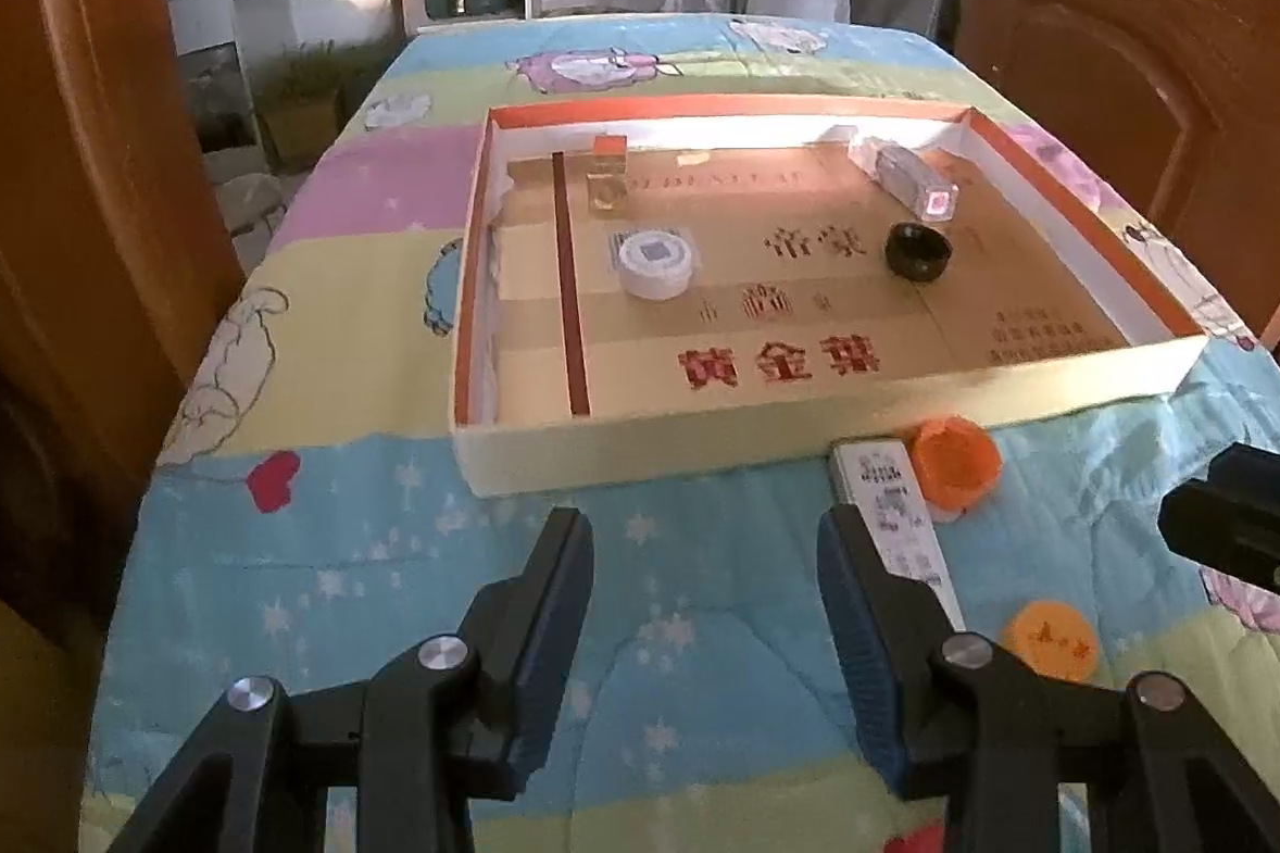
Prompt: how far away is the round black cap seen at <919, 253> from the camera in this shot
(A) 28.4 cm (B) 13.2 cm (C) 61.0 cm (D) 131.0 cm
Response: A

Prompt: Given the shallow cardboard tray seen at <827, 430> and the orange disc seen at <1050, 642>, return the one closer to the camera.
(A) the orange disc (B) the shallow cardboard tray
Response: A

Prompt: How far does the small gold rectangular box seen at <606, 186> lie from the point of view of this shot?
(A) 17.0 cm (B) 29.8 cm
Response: B

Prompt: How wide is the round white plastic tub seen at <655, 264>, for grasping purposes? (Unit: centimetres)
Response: 3.1 cm.

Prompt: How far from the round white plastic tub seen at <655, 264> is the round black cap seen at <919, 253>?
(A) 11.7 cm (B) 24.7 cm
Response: A

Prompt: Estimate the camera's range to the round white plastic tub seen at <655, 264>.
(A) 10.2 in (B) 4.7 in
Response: A

